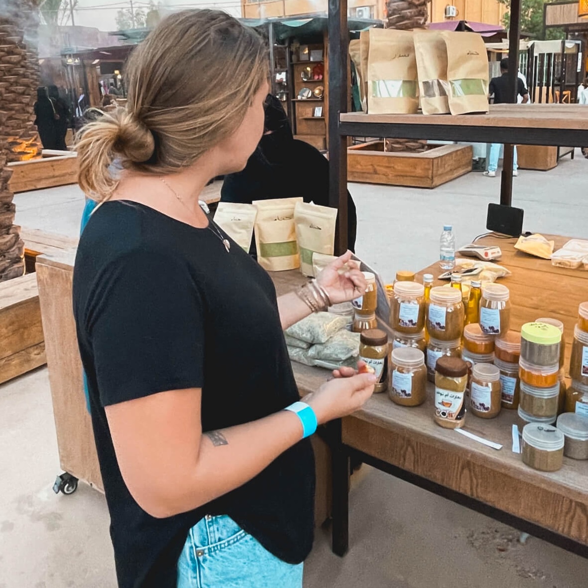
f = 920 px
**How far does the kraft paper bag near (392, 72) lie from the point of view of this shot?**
2.17 metres.

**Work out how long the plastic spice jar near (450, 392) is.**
0.15 metres.

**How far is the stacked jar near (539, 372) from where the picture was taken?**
1.88 metres.

